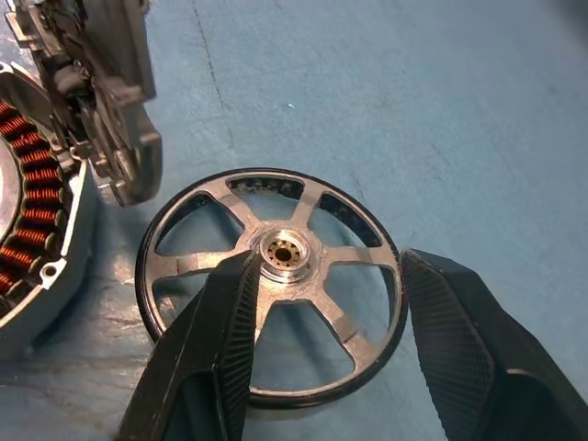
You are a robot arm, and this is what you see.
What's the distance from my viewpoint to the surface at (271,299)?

The depth at the surface at (271,299) is 0.12 meters.

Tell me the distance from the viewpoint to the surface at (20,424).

The estimated depth of the surface at (20,424) from the camera is 0.10 meters.

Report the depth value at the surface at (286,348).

The depth at the surface at (286,348) is 0.13 meters.

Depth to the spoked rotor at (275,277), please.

From the viewpoint of this photo, the spoked rotor at (275,277) is 0.12 meters away.

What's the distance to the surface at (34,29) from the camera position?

Measured from the camera, the surface at (34,29) is 0.09 meters away.

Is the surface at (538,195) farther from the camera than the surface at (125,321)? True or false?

True

